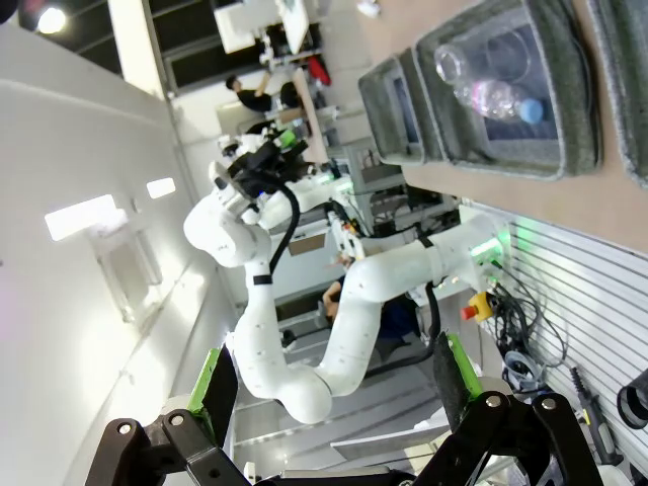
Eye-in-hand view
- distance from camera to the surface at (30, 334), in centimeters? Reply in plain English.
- Measured from the camera, the surface at (30, 334) is 148.3 cm away.
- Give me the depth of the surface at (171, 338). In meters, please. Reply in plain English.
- Looking through the camera, the surface at (171, 338) is about 3.328 m away.
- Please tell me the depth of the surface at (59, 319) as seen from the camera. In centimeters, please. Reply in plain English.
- The range from the camera to the surface at (59, 319) is 178.8 cm.
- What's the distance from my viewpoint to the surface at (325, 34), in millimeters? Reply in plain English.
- Relative to the camera, the surface at (325, 34) sits at a depth of 3570 mm.
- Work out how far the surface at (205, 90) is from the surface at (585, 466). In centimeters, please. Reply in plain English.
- distance from the surface at (205, 90) to the surface at (585, 466) is roughly 683.5 cm
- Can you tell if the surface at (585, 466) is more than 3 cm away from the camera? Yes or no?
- yes
